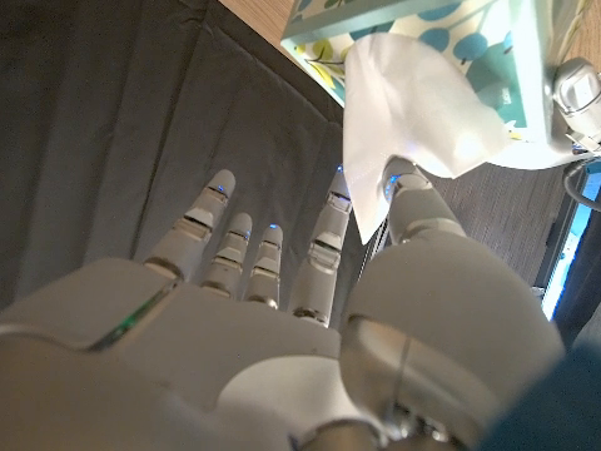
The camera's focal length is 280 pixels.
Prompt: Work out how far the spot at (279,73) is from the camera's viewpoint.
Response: about 74 centimeters

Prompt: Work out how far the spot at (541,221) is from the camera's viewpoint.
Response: about 181 centimeters

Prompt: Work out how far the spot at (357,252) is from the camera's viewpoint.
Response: about 101 centimeters

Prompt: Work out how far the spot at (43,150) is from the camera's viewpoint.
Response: about 49 centimeters

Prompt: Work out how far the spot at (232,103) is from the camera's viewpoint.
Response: about 68 centimeters

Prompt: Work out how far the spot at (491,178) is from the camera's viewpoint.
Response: about 148 centimeters

